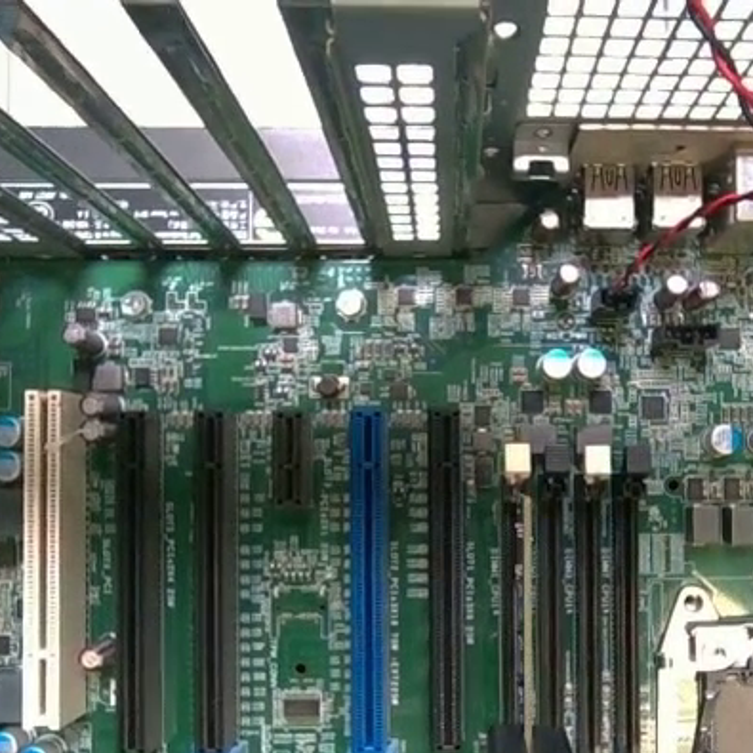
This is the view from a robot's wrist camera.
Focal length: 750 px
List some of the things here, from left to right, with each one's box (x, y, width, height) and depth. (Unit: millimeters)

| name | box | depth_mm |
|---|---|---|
| white PCI slot | [21, 391, 65, 339] | 189 |
| silver cylindrical capacitor | [63, 322, 44, 36] | 195 |
| black expansion slot | [271, 410, 44, 99] | 202 |
| silver cylindrical capacitor | [702, 423, 40, 36] | 201 |

